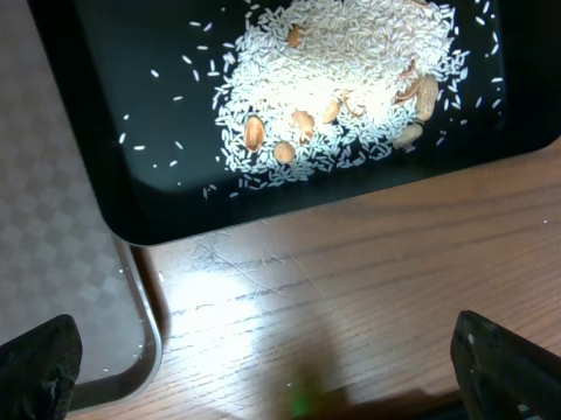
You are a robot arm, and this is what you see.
Tell me the gap between the fingertips and the rice-like crumbs. No need to be exact. Tell me briefly. Estimated at 187 mm.
Fingertips: closer than 100 mm to the black tray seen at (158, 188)? Nope.
